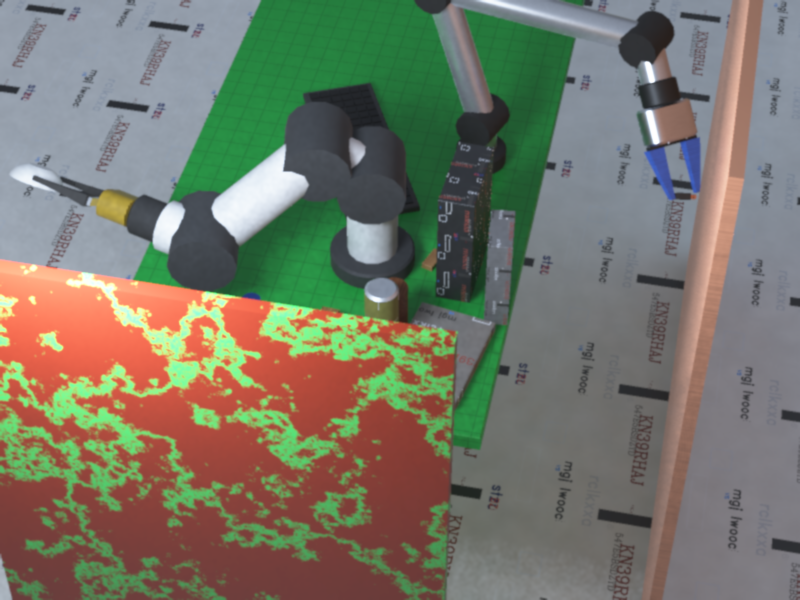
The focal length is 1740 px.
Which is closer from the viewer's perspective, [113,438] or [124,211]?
[113,438]

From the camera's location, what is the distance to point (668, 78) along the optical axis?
9.412 feet

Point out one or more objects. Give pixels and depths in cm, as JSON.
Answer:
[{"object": "box", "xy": [499, 266], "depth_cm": 274.1}]

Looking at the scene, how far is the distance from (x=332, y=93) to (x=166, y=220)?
24.56 inches

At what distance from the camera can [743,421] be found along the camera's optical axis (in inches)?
149.82

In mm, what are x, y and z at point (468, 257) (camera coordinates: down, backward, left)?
(-68, -2796, -110)

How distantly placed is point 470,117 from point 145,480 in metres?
1.012

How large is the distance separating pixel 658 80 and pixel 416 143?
498 mm

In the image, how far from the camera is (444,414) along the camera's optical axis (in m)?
2.087

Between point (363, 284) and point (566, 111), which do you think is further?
point (566, 111)

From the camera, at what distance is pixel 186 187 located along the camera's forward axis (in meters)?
3.068

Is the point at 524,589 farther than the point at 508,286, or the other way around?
the point at 524,589

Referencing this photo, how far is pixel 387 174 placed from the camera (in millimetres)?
2731

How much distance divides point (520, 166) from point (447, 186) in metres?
0.395

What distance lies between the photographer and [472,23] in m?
3.415

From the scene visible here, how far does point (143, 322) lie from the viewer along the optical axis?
6.838 feet

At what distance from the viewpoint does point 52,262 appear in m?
4.145

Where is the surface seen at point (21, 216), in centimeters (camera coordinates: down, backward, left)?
(-20.5, -425.9, 92.9)
